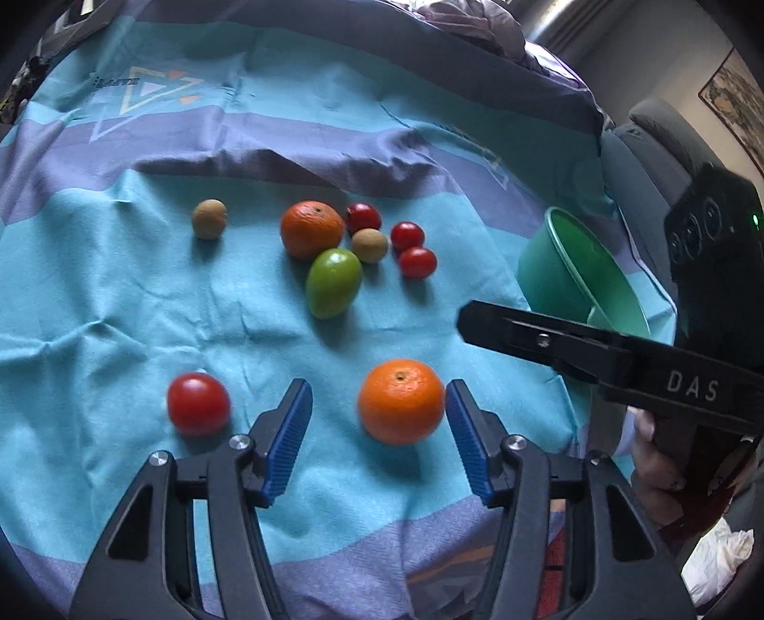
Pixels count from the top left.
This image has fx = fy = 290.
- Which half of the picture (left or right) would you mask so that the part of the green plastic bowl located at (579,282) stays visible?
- left
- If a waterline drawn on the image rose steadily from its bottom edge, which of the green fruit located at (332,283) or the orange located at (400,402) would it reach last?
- the green fruit
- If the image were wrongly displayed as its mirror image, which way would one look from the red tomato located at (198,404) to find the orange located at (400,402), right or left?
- left
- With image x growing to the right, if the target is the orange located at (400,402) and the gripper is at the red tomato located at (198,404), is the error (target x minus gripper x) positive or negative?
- positive
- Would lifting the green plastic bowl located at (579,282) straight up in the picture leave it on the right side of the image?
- yes
